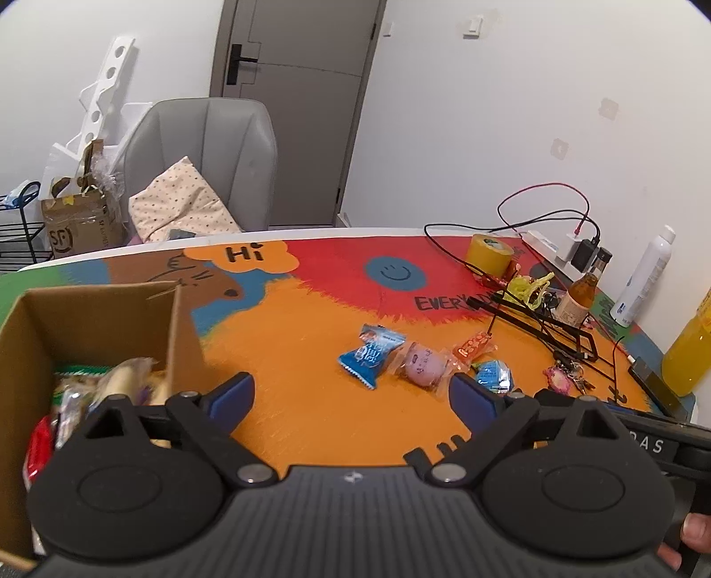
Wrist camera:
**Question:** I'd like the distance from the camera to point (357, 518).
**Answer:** ~48 millimetres

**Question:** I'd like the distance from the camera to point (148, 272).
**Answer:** ~378 millimetres

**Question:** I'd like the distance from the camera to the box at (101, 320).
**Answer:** ~209 millimetres

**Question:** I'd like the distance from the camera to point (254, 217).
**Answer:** ~924 millimetres

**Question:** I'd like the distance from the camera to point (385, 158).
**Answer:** ~1586 millimetres

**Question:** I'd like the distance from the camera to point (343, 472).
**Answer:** ~60 millimetres

